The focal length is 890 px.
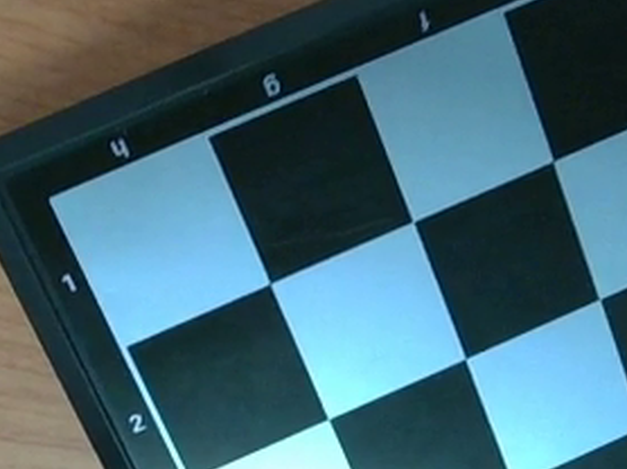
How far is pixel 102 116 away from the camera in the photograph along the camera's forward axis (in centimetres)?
16.9

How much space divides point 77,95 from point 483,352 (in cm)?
10.0

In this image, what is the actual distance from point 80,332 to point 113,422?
20 millimetres

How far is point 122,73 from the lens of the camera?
0.606 ft

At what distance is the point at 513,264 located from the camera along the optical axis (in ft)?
0.605

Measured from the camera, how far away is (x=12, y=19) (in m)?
0.180

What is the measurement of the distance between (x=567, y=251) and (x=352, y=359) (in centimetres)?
5.0

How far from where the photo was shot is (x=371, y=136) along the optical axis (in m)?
0.177

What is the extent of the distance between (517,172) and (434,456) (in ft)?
0.204

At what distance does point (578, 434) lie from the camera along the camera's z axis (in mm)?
191

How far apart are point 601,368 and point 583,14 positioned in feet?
0.242

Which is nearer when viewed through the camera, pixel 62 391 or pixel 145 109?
pixel 145 109

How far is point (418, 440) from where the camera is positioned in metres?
0.186

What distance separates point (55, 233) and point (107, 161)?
0.68 inches

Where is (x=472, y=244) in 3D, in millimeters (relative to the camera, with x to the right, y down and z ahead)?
(33, 2, 183)

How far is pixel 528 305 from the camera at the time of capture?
0.610 feet

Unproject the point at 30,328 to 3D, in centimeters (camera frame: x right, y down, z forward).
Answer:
(-6.1, 2.0, 18.7)

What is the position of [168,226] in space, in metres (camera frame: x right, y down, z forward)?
(-0.028, -0.001, 0.173)

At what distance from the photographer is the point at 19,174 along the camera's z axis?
16.8 cm
